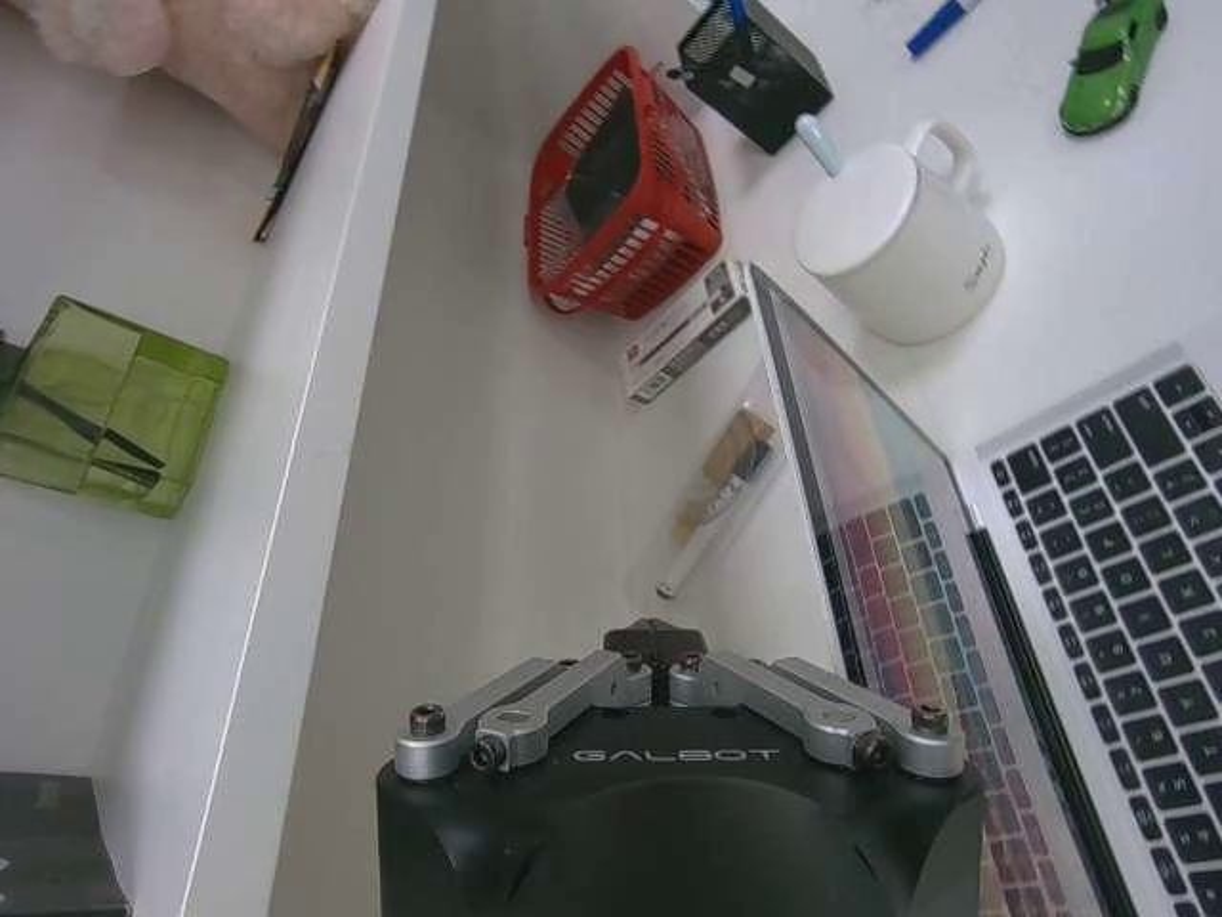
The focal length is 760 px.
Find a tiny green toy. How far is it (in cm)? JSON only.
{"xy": [1121, 37], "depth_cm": 38.8}
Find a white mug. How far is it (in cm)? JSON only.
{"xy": [892, 234], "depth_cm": 37.1}
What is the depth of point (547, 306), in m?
0.682
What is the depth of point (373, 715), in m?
0.431
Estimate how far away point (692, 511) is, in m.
0.556
